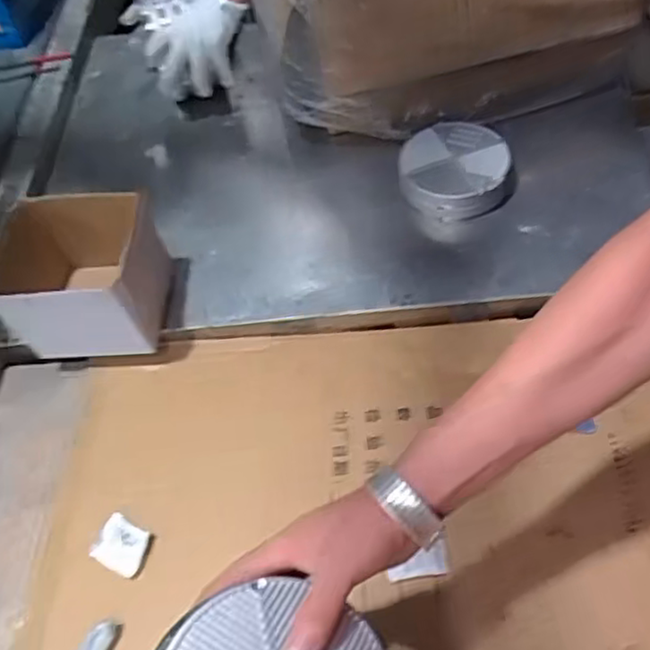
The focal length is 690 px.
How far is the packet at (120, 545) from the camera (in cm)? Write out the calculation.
Endpoints: (134, 524), (107, 569)
Actual size ≈ 5.1 cm
Size in the image = √((134 - 107)² + (569 - 524)²) = 52 px
Distance from the camera = focal length · actual size / size in the image = 690 · 5.1 / 52 = 67.7 cm
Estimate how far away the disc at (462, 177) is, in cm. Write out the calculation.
Endpoints: (397, 168), (512, 168)
Actual size ≈ 14.9 cm
Size in the image = 512 - 397 = 115 px
Distance from the camera = focal length · actual size / size in the image = 690 · 14.9 / 115 = 89.4 cm
